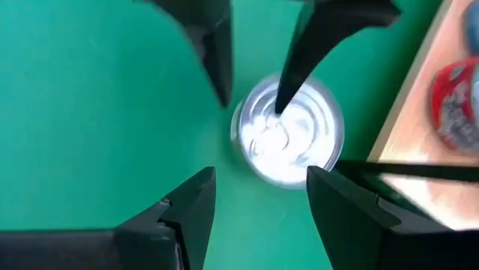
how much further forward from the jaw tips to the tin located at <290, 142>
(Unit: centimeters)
5.8
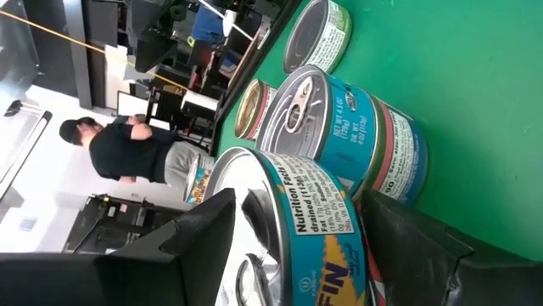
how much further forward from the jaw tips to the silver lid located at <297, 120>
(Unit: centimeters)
5.3
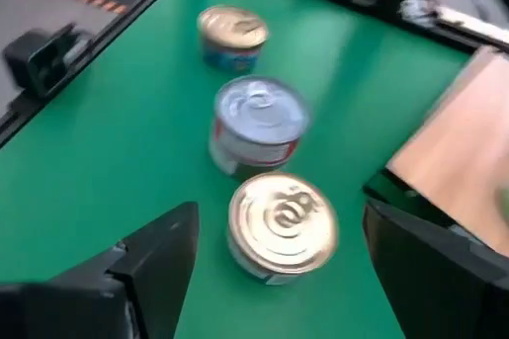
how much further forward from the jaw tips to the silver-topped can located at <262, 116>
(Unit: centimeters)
18.6
